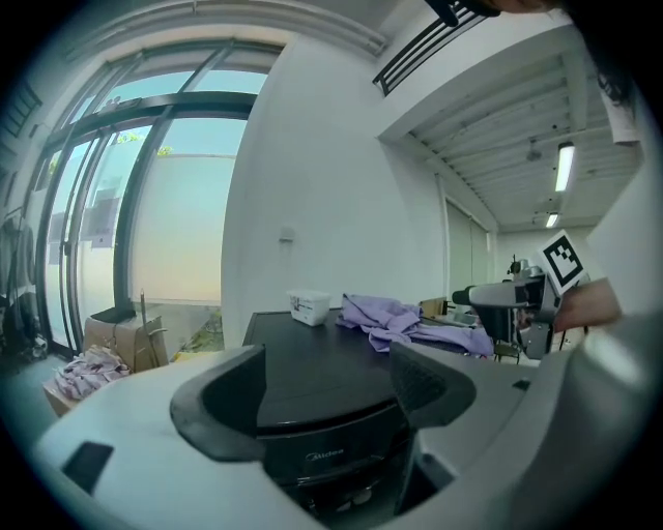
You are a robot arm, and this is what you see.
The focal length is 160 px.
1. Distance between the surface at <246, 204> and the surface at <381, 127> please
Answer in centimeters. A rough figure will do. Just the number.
153
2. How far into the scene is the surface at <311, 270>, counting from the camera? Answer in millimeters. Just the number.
1034
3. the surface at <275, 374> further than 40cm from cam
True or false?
False
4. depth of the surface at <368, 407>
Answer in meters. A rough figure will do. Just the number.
0.16
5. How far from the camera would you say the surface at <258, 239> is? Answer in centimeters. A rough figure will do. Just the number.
89
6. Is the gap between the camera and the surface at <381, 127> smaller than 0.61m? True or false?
False
